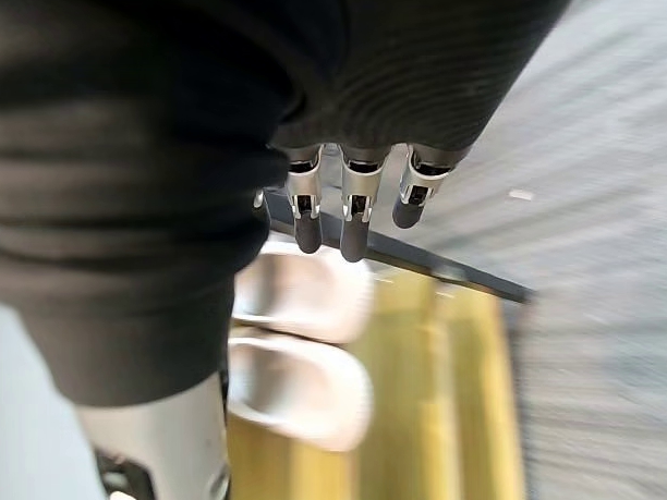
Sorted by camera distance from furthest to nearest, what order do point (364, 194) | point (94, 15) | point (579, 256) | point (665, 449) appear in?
1. point (579, 256)
2. point (665, 449)
3. point (364, 194)
4. point (94, 15)

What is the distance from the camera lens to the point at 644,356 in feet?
1.56

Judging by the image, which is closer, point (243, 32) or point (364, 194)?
point (243, 32)

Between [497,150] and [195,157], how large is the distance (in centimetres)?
80.0

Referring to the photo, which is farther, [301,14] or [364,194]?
[364,194]

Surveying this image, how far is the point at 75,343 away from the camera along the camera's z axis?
0.151 feet

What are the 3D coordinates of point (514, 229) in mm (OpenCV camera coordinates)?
(360, -41, 659)

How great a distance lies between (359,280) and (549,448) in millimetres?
511

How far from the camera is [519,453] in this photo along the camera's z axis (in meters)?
0.57

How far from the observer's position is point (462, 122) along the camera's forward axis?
0.07 m

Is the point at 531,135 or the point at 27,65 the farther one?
the point at 531,135

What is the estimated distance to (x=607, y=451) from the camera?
482mm

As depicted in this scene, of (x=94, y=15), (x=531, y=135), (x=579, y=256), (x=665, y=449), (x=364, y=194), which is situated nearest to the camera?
(x=94, y=15)

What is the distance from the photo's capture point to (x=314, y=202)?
13.9 centimetres

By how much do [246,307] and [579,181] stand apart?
0.61m

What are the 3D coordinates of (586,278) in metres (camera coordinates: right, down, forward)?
(0.424, 0.048, 0.552)

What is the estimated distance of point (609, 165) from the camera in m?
0.56

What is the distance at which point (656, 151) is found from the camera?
516 mm

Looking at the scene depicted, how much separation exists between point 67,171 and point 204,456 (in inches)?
2.19

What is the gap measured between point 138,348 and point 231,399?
0.34 meters

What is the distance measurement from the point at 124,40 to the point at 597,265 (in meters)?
0.69

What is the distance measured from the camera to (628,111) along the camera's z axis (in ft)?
1.83

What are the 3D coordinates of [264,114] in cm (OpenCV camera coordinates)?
(-1.0, -1.9, 4.7)
